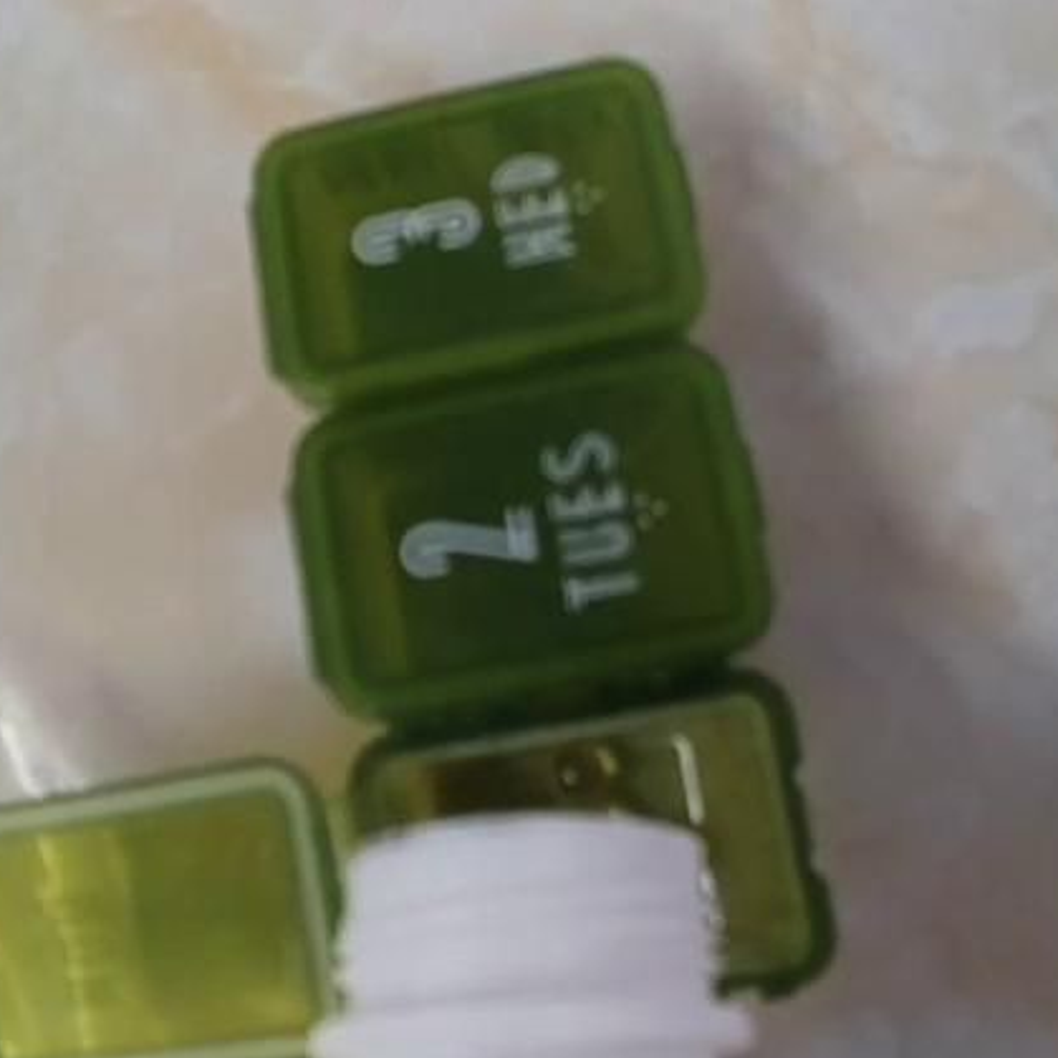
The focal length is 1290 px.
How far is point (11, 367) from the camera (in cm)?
14.7
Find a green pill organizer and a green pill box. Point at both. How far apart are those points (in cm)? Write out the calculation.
Green pill organizer: pixel (531, 521), depth: about 11.2 cm
Green pill box: pixel (491, 228), depth: about 11.6 cm
Offset in the image plane: about 2.8 cm
Depth offset = 11.6 - 11.2 = 0.4 cm
Distance = sqrt(offset in the image plane^2 + depth offset^2) = sqrt(2.8^2 + 0.4^2) = 2.8 cm
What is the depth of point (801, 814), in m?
0.110
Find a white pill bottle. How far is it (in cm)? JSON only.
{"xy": [531, 1039], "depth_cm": 7.4}
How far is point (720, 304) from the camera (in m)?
0.138
